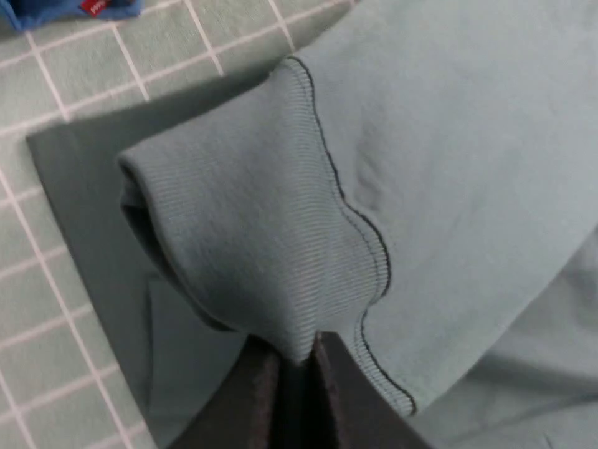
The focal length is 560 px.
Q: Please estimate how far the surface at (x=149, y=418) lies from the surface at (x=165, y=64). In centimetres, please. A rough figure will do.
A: 20 centimeters.
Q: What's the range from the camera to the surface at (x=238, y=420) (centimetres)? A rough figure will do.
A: 8 centimeters.
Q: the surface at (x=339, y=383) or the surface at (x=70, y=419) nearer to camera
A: The surface at (x=339, y=383).
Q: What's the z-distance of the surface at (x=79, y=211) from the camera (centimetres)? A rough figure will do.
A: 31 centimeters.
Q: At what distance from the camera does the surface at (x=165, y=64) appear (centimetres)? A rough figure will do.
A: 33 centimeters.
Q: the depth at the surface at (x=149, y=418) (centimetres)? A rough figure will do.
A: 31 centimeters.
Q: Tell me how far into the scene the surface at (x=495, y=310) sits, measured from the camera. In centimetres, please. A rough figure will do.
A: 19 centimeters.
